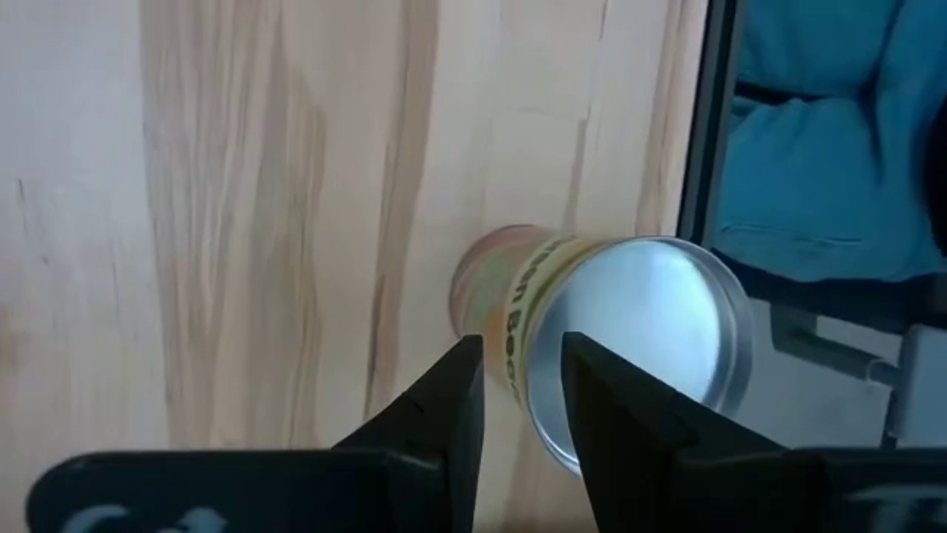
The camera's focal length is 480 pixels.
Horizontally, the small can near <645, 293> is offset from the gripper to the right.
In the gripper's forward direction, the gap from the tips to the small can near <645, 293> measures 2.6 centimeters.
